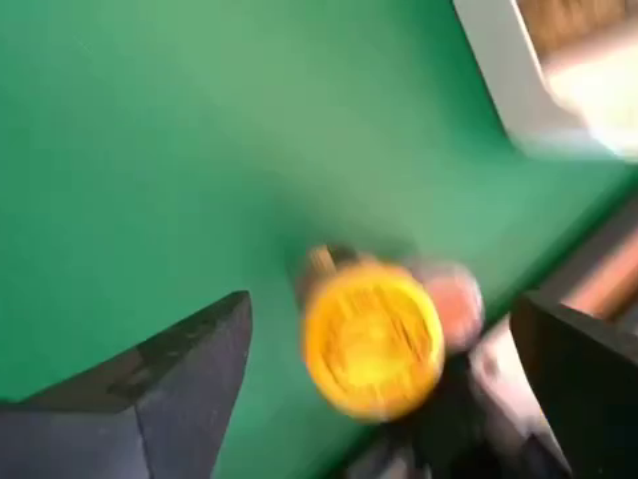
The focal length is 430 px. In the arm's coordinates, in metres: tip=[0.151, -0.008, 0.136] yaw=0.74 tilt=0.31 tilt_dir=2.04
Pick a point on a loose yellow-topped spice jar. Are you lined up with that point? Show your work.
Loose yellow-topped spice jar: pixel (372, 341)
Going straight down, the gripper lands at: (362, 276)
Offset right in the image ≈ 0.005 m
Offset up in the image ≈ -0.025 m
Image right, in the arm's axes = (cos(yaw), sin(yaw)) = (cos(0.74), sin(0.74)) = (0.738, 0.674)
Image up, in the arm's axes = (-sin(yaw), cos(yaw)) = (-0.674, 0.738)
Move = offset right * image right + offset up * image up = 0.005 * (0.738, 0.674) + (-0.025) * (-0.674, 0.738) = (0.021, -0.015) m
Goal = tip + move = (0.151, -0.008) + (0.021, -0.015) = (0.172, -0.023) m
Length of the move = sqrt(0.021^2 + (-0.015)^2) = 0.026 m
Lined up (within 0.02 m)? 0.026 >= 0.02, so no
